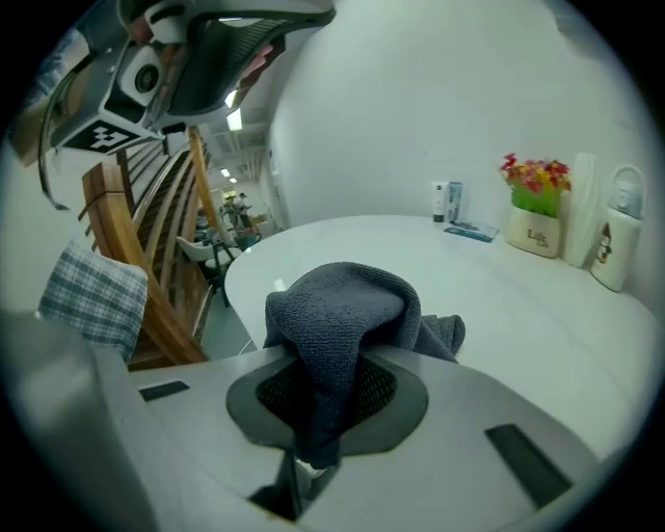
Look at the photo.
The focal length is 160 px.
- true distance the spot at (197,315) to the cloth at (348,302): 1709 mm.
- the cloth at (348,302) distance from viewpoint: 84 mm.
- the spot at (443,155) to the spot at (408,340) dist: 555 mm.
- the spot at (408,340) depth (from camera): 94 mm.
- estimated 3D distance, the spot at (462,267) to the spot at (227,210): 4050 mm.
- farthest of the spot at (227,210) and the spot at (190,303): The spot at (227,210).
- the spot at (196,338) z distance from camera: 968 mm.
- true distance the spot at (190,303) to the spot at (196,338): 314 mm.
